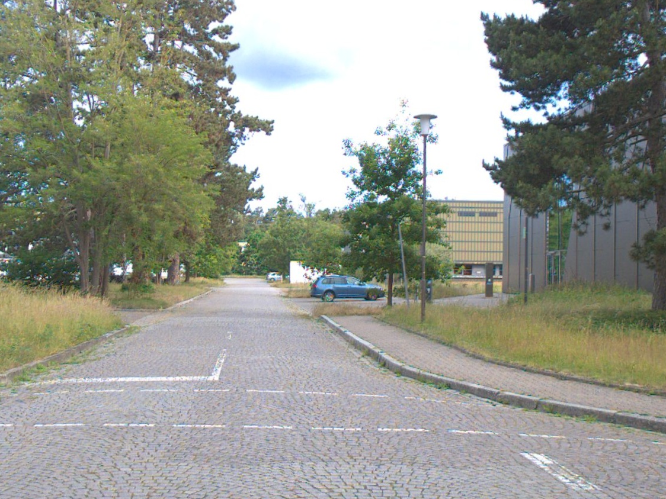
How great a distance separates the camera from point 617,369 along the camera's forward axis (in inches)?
573

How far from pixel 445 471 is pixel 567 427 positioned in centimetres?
358

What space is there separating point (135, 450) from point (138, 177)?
29565 millimetres

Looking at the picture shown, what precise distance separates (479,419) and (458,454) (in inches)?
95.0

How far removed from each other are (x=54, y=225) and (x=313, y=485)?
131ft

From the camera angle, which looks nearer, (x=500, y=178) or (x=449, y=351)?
(x=449, y=351)

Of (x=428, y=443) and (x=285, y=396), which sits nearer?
(x=428, y=443)

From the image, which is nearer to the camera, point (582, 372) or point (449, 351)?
point (582, 372)

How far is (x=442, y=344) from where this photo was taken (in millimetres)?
20315

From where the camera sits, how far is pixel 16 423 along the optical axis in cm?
973

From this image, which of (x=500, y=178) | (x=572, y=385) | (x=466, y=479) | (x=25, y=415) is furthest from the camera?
(x=500, y=178)

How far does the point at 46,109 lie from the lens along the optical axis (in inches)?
1639

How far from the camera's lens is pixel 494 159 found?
30591mm

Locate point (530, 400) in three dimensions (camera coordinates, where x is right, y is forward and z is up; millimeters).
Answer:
(2642, 13018, -1936)

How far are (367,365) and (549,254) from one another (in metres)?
41.2

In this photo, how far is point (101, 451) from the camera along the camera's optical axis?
8.12 metres

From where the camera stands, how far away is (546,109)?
30340 mm

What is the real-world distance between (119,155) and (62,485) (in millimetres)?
33233

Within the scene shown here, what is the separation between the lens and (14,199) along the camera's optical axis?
4532cm

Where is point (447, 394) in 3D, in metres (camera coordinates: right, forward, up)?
(1.63, 13.70, -1.97)

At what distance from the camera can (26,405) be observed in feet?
36.9

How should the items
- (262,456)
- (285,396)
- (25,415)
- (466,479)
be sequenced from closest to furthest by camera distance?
(466,479)
(262,456)
(25,415)
(285,396)

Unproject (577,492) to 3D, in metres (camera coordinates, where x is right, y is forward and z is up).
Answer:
(1.78, 7.08, -1.70)
